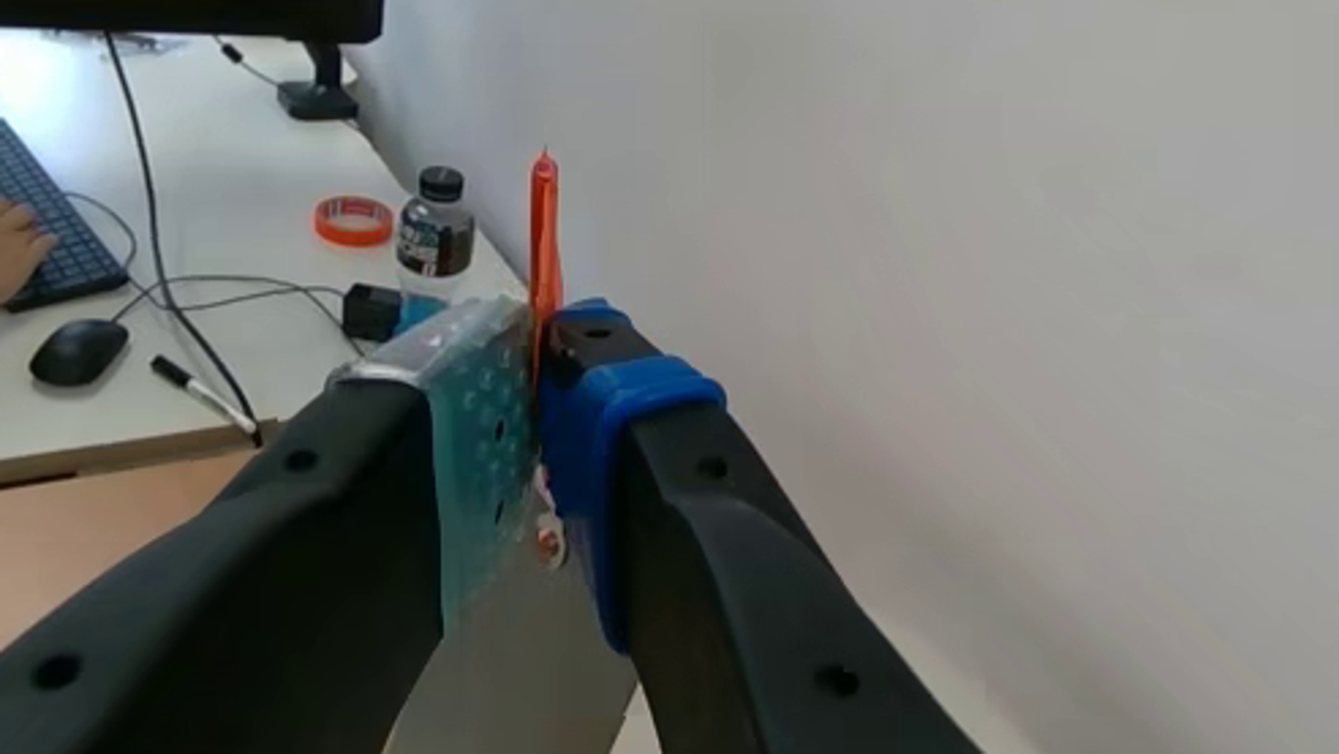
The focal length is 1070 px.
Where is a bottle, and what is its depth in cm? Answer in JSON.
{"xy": [436, 235], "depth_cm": 95.7}
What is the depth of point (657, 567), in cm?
9.3
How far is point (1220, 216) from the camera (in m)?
0.573
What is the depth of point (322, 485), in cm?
8.6
